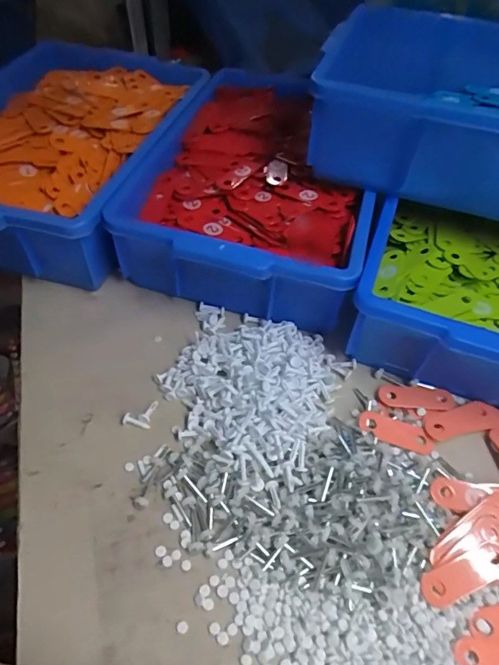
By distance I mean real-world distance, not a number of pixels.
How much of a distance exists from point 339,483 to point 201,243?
0.23m

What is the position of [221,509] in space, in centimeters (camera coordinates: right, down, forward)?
(-2.2, 13.6, 34.7)

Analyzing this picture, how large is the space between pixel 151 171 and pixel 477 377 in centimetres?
38.2

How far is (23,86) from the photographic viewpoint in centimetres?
55.6

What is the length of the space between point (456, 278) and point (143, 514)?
37.6 cm

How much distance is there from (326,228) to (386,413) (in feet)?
0.61

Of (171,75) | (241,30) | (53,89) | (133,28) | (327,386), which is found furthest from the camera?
(241,30)

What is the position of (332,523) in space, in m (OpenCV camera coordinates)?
(0.062, 0.143, 0.336)

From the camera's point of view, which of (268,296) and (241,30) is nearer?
(268,296)

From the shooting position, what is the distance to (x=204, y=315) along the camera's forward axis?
1.531ft

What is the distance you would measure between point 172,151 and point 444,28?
1.047 feet

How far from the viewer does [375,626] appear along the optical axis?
0.994 ft

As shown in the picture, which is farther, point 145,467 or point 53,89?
point 53,89

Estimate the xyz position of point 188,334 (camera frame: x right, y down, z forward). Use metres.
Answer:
(-0.061, 0.002, 0.456)

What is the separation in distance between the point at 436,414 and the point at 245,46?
1.01m

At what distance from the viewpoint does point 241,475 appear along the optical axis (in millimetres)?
362

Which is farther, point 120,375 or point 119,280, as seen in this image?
point 119,280

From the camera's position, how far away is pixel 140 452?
0.37 m

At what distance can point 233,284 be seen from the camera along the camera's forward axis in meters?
0.43

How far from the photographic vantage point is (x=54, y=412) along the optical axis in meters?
0.39

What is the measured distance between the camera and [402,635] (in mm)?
299

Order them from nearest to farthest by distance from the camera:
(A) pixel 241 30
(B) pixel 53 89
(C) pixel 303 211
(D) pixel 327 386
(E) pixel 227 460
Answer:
(E) pixel 227 460 → (D) pixel 327 386 → (C) pixel 303 211 → (B) pixel 53 89 → (A) pixel 241 30

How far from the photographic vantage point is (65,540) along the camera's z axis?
329 millimetres
